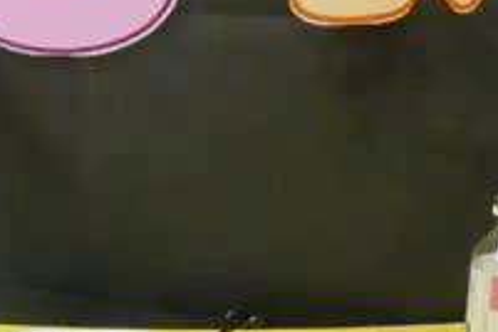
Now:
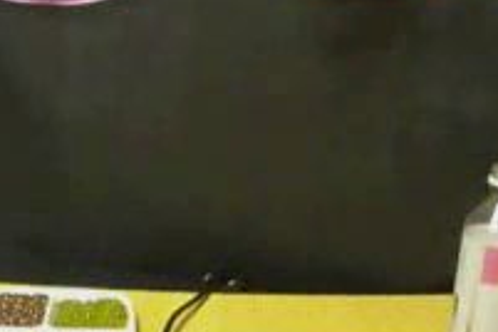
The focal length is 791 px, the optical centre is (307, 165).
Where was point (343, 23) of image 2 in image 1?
[348, 62]
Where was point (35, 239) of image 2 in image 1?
[62, 282]
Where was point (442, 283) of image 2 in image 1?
[456, 312]
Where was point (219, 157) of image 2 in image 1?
[236, 196]
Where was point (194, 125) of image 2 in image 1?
[210, 166]
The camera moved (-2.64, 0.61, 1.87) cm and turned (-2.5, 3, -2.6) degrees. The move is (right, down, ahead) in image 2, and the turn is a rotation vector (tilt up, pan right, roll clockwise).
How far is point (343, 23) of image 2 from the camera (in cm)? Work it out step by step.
Same point in image 1: (348, 62)
Lens distortion: too large to triangulate
Estimated depth ≈ 68.9 cm
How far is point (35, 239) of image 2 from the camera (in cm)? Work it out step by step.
Same point in image 1: (62, 282)
Lens distortion: too large to triangulate
Estimated depth ≈ 76.3 cm
